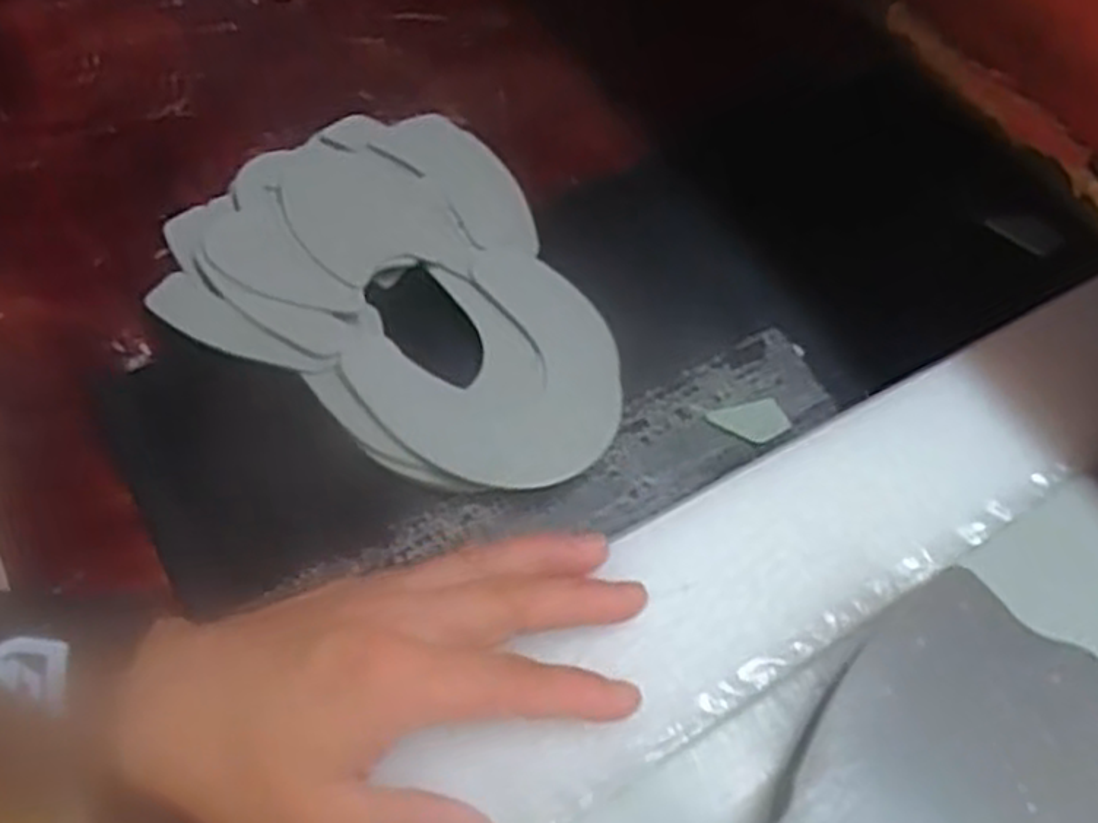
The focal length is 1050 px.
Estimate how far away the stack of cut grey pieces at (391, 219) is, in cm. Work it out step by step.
Opposite edges: (234, 179), (618, 430)
Real size: about 18.9 cm
Size in the image = sqrt((618 - 234)^2 + (430 - 179)^2) = 459 px
Distance from the camera = focal length * real size / size in the image = 1050 * 18.9 / 459 = 43.2 cm
